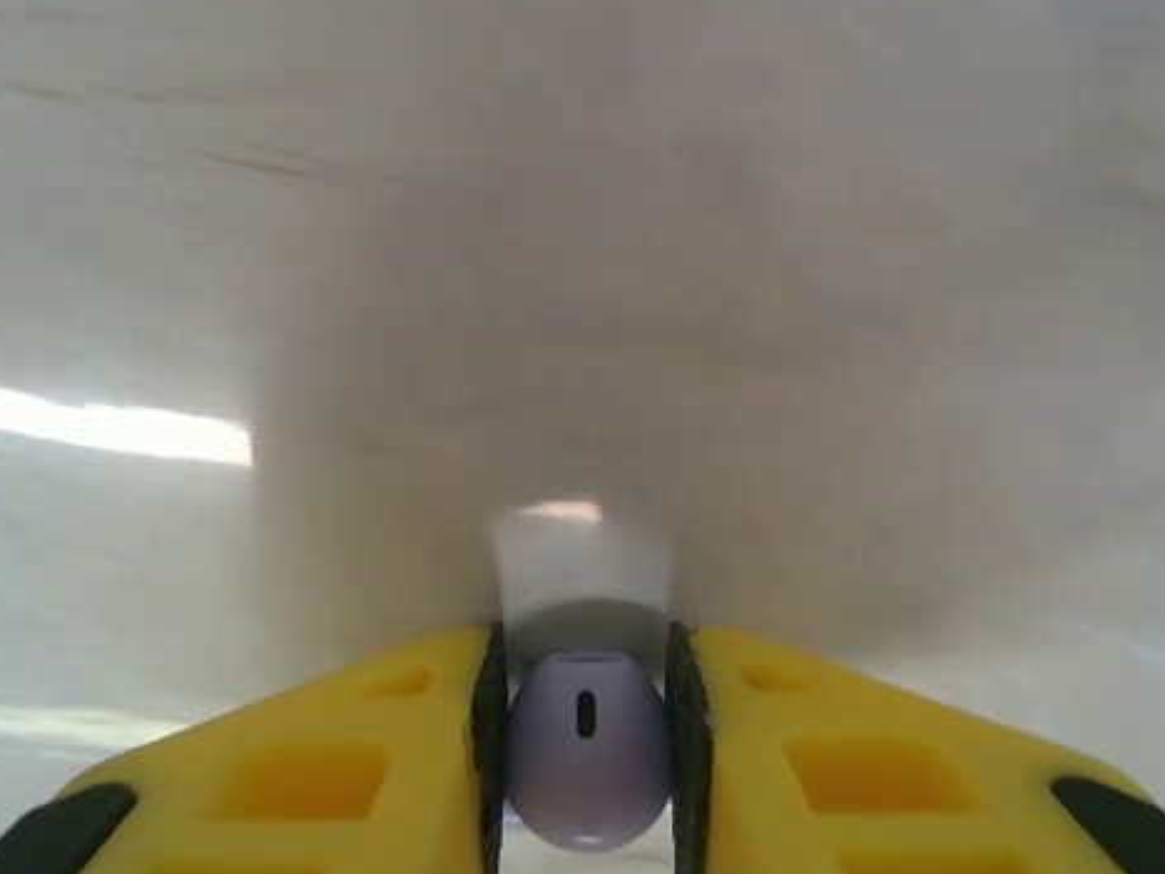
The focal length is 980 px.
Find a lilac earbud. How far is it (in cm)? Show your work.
Pixel: (586, 730)
Edges: (588, 653), (588, 850)
Size in the image = 850 − 653 = 197 px
Physical size ≈ 1.6 cm
Depth = focal length × physical size ÷ size in the image = 980 × 1.6 ÷ 197 = 8.0 cm
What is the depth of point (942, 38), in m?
0.07
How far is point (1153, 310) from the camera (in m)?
0.08
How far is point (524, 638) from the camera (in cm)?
9.1
